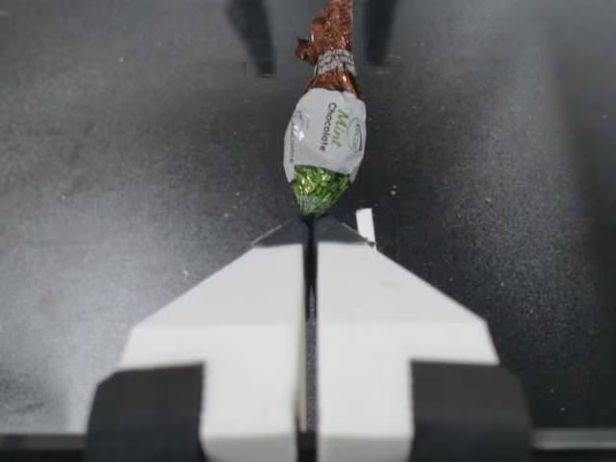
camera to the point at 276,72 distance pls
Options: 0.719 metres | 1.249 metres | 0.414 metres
0.414 metres
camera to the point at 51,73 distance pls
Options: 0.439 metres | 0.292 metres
0.439 metres
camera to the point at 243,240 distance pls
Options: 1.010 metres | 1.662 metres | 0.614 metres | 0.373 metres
0.373 metres
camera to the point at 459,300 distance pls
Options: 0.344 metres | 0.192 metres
0.344 metres
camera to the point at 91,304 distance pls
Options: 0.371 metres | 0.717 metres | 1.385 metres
0.371 metres
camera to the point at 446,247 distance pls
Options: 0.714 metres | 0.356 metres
0.356 metres
